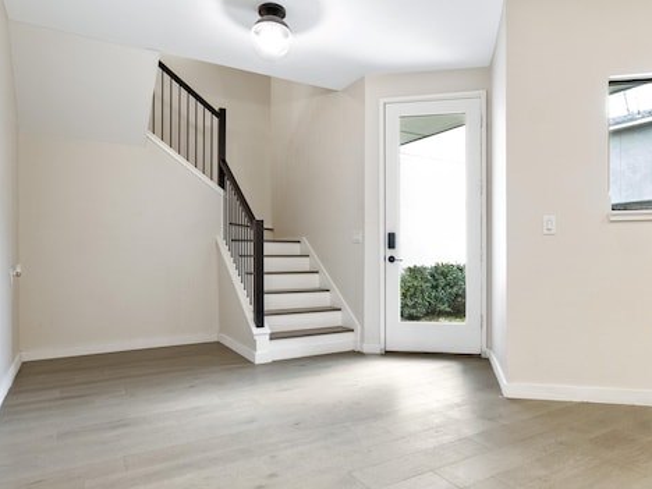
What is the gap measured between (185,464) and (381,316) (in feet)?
8.33

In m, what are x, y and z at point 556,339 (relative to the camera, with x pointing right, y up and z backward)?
(1.55, -0.64, -2.87)

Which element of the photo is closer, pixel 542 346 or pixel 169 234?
pixel 542 346

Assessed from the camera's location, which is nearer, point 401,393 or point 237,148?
point 401,393

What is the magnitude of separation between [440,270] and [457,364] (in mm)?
872

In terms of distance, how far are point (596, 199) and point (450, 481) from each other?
2.05 m

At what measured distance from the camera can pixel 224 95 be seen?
656cm

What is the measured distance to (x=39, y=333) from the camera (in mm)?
4305

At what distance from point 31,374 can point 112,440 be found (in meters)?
1.86

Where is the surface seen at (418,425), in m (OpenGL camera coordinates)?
(0.53, -1.03, -2.47)

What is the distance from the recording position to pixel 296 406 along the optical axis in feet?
9.36

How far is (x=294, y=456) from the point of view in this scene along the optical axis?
7.00 feet

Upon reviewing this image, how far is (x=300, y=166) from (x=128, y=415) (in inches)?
144

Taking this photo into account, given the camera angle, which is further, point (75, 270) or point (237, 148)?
point (237, 148)

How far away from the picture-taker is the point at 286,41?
10.5ft

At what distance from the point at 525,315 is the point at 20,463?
294 centimetres

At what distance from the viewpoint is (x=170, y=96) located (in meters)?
5.58

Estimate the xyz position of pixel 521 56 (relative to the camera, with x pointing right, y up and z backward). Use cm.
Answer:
(134, 128, -297)

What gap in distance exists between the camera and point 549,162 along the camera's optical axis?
114 inches

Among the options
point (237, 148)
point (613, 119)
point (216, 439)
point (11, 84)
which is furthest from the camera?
point (237, 148)

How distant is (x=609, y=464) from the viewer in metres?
1.95

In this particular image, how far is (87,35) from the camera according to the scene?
3673 mm

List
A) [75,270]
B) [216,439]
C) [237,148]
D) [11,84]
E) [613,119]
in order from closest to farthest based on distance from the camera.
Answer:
[216,439]
[613,119]
[11,84]
[75,270]
[237,148]
